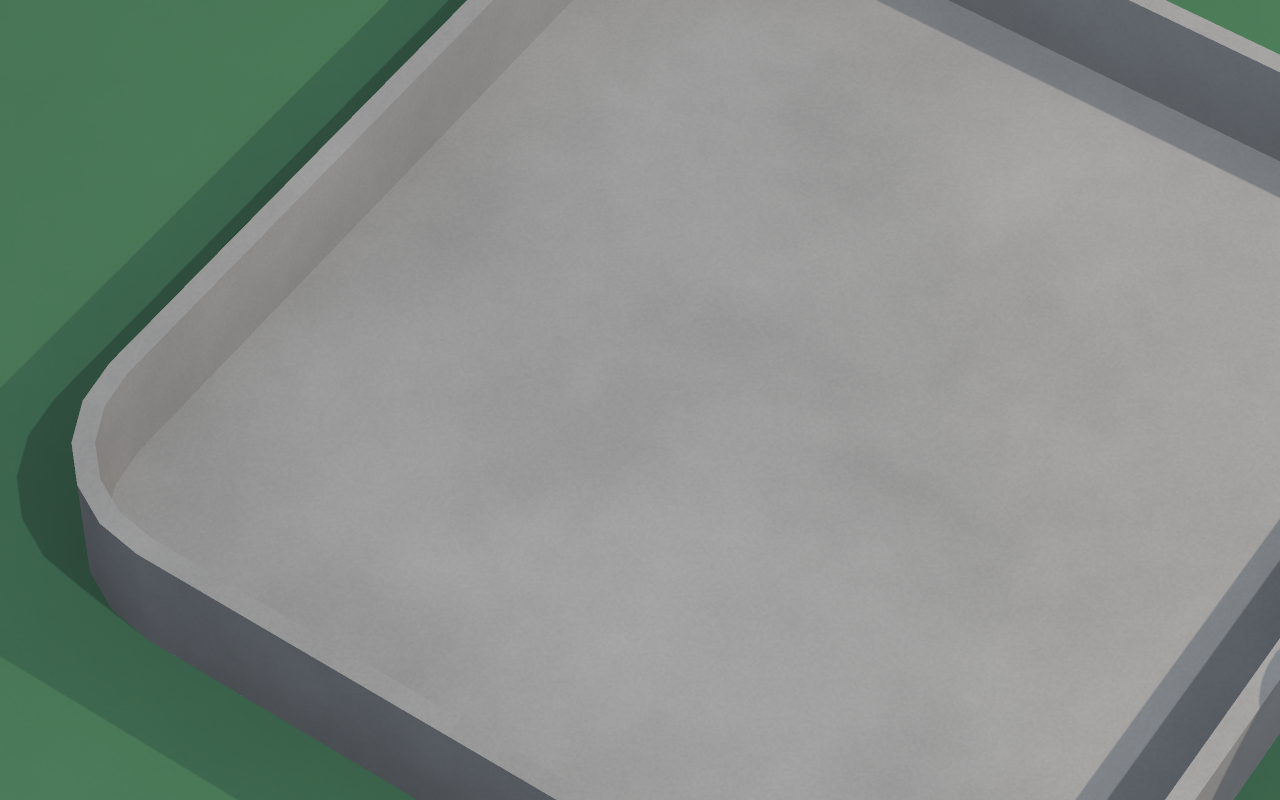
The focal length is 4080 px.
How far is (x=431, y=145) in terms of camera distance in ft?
3.008

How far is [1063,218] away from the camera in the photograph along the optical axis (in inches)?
35.73

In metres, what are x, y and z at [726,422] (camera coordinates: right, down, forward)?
(0.018, 0.005, 0.870)

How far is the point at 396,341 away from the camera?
0.882 metres

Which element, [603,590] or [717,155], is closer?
[603,590]

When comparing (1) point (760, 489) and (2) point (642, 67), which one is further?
(2) point (642, 67)

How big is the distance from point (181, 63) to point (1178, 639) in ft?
0.881

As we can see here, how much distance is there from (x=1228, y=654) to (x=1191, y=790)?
0.059 metres

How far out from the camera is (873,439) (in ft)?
2.847

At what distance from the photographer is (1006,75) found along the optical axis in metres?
0.934

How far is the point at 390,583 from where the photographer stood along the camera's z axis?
2.762 feet

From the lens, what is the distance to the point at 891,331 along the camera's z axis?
0.886 metres

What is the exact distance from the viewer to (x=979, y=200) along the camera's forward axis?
91.0cm

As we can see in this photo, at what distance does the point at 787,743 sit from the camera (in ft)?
2.687

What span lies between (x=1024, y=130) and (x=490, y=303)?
0.131 m

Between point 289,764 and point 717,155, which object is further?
point 717,155

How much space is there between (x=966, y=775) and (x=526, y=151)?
189mm

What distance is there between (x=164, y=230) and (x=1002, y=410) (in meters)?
0.190

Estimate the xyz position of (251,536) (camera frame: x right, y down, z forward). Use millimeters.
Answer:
(-81, 28, 849)

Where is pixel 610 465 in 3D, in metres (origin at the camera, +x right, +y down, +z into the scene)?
(-0.006, 0.014, 0.862)

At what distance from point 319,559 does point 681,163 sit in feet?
0.441
